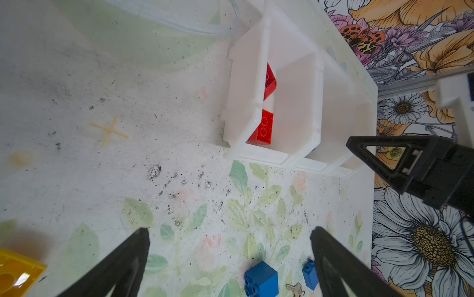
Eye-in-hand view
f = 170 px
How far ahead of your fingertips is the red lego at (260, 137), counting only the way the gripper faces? Around 16.8 cm forward.
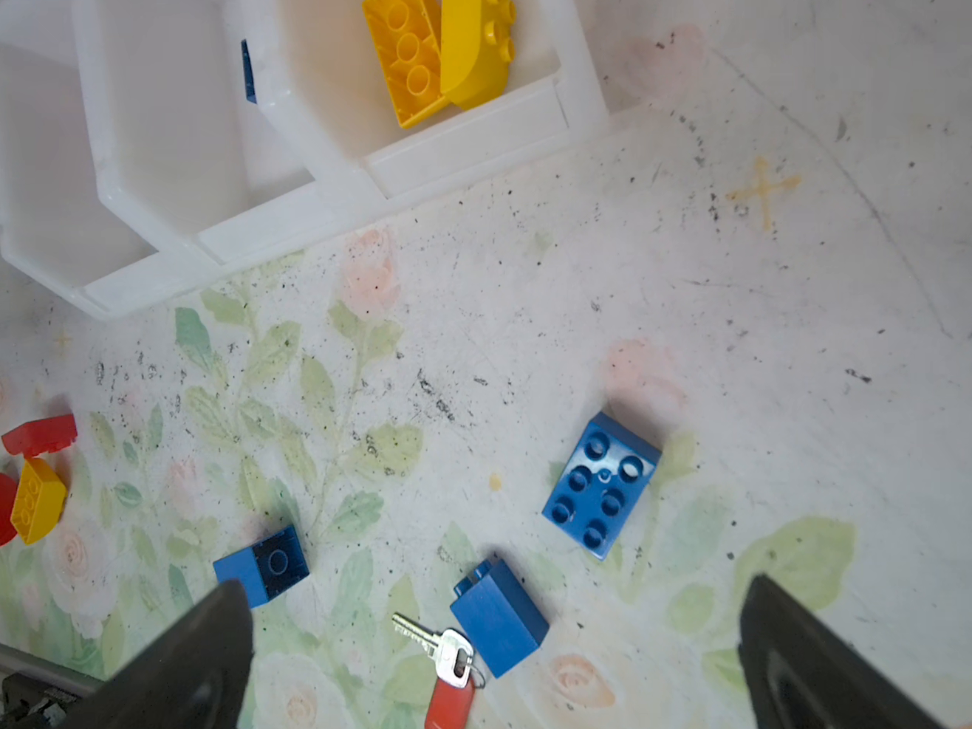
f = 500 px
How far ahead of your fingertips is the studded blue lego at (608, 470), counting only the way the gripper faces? Around 9.8 cm forward.
